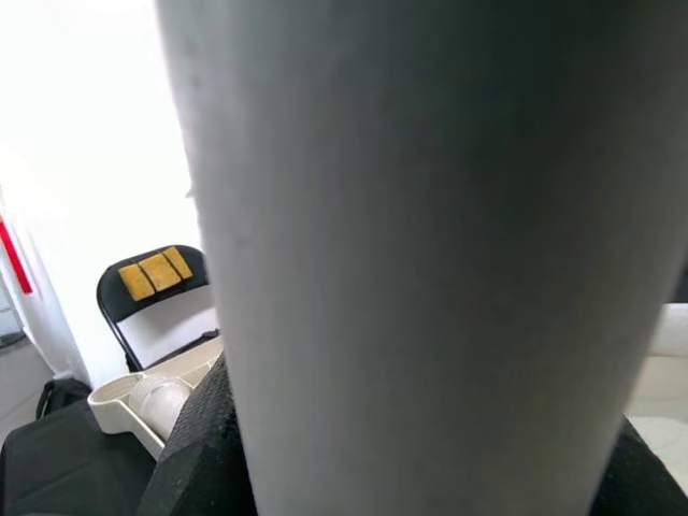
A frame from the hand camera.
How much greater is the camera distance to the spot at (x=97, y=427) than to the spot at (x=474, y=373), in mm? -> 405
how far between the spot at (x=215, y=468) and the spot at (x=556, y=40)
Answer in mm. -> 66
Give me the direct distance from the spot at (x=474, y=373) to the spot at (x=549, y=54). Answer in mm. -> 34
Next: the spot at (x=215, y=468) or the spot at (x=549, y=54), which is closer to the camera? -> spot at (x=549, y=54)
How far from the camera would you say the spot at (x=177, y=55) is, in mm? -> 49
If you measured straight from the spot at (x=97, y=427) to the spot at (x=177, y=55) with a ruler, what would you get, in mm? -> 517
Check whether the distance from the camera to the spot at (x=350, y=388) is below 30 millimetres. Write 1 for yes and 0 for no. -> 0
is the spot at (x=556, y=40) further away than 20 millimetres from cam
Write 1 for yes and 0 for no. -> 1
